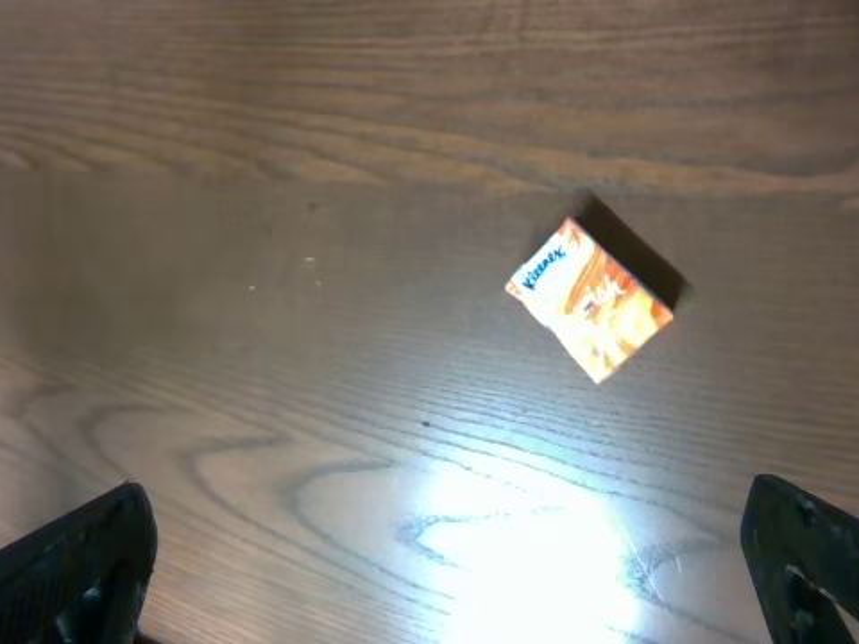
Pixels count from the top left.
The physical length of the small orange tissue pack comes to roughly 6.8 cm.
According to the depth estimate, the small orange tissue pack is 29.5 cm from the camera.
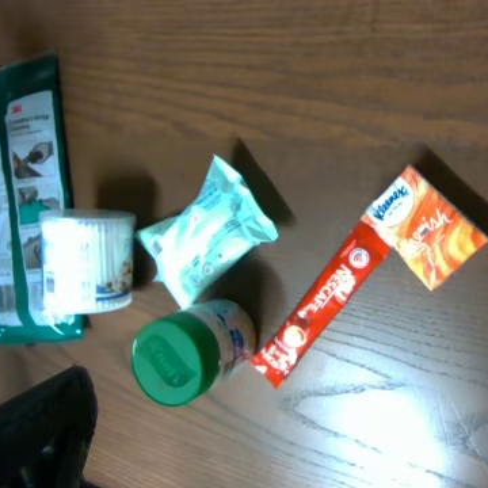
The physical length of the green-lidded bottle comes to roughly 9.5 cm.
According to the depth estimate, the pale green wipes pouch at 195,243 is 36.5 cm from the camera.
